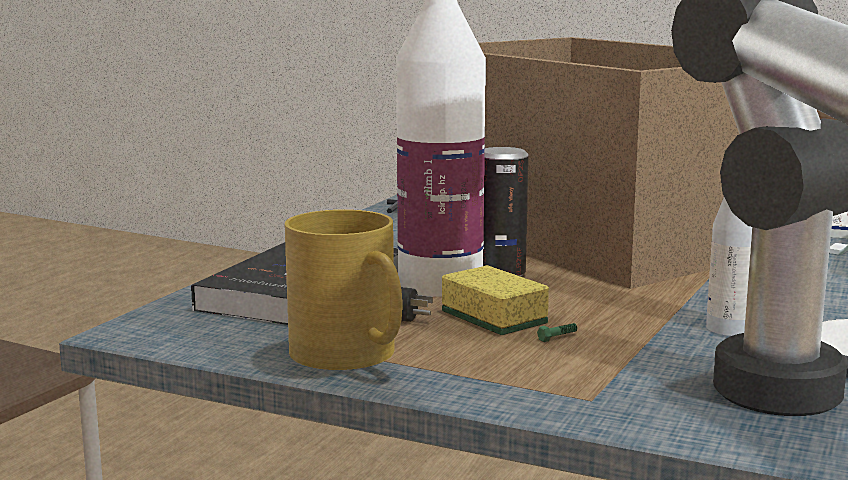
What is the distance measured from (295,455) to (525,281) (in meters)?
1.702

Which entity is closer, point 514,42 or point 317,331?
point 317,331

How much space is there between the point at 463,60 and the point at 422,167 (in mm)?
110

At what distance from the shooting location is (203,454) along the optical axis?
8.567ft

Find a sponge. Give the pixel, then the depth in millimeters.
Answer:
(495, 299), 981 millimeters

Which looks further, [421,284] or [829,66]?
[421,284]

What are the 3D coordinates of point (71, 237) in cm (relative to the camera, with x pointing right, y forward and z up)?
(-148.4, 461.3, 1.1)

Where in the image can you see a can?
(505, 209)

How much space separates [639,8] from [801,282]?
273.9cm

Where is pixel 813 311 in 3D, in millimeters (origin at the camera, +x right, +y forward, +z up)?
(289, 812, -53)

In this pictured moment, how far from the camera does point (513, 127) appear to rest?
1.234m

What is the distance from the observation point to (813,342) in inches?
32.27

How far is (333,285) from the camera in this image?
0.884 m

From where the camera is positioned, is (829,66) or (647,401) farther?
(647,401)

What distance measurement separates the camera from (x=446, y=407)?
82.9cm

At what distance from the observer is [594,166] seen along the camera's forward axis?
1136 mm

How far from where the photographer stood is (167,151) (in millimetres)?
4494

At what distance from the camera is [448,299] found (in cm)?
103.8

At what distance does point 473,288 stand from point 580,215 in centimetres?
21.2
